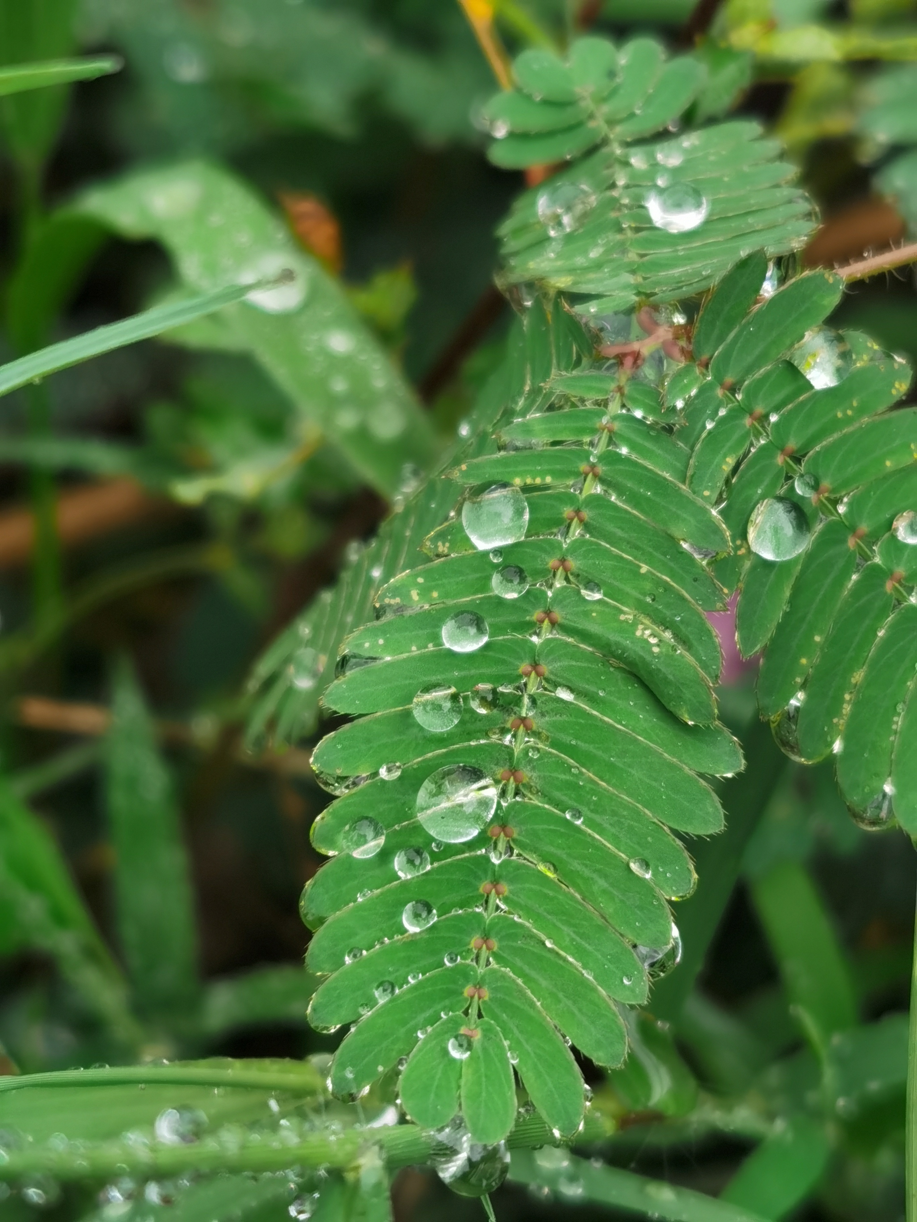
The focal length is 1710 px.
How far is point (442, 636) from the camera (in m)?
0.088
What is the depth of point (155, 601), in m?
0.164
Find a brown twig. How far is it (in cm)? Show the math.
Position in the image: (165, 730)
Opposite edges: (13, 705), (309, 764)
Size in the image = √((309 - 13)² + (764 - 705)²) = 302 px
Actual size ≈ 2.5 cm
Distance from the camera = focal length · actual size / size in the image = 1710 · 2.5 / 302 = 14.2 cm
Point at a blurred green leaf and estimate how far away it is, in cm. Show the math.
Position in the image: (283, 313)
Opposite edges: (145, 171), (424, 467)
Size in the image = √((424 - 145)² + (467 - 171)²) = 407 px
Actual size ≈ 2.9 cm
Distance from the camera = focal length · actual size / size in the image = 1710 · 2.9 / 407 = 12.2 cm
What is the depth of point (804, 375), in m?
0.092
